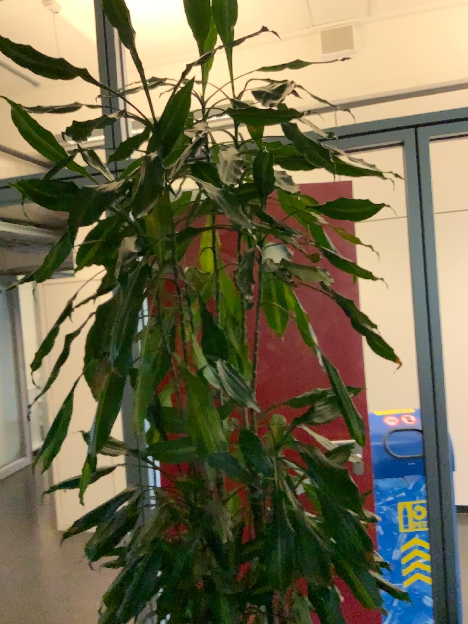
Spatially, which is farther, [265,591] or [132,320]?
[265,591]

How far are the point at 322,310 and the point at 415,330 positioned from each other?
1.66 feet

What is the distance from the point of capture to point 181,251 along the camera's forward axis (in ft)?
3.59

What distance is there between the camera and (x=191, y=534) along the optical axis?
113 centimetres

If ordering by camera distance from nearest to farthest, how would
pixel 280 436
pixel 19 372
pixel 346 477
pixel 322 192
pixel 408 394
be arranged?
pixel 346 477, pixel 280 436, pixel 322 192, pixel 19 372, pixel 408 394

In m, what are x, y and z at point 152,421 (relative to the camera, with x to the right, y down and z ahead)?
(-0.21, 0.28, 1.38)

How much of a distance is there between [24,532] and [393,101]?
4104 millimetres

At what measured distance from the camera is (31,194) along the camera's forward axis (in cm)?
98

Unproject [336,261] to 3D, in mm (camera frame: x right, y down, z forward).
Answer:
(220, -109, 1132)

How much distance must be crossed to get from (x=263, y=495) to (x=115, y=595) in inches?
14.9

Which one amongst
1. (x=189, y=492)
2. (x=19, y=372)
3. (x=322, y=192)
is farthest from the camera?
(x=19, y=372)

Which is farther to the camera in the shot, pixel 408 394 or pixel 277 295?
pixel 408 394

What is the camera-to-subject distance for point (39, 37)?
3.54m

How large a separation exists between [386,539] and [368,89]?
3.02 meters

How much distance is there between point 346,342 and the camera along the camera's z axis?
220cm

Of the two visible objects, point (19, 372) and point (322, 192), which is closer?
point (322, 192)

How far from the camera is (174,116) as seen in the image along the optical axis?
1050mm

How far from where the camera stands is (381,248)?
13.0ft

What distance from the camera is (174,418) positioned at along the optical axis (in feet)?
4.07

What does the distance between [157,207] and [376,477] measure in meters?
1.65

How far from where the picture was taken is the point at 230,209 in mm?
871

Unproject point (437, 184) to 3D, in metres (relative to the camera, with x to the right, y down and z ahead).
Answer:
(1.39, -0.87, 3.60)

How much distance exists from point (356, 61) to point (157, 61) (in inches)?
57.7
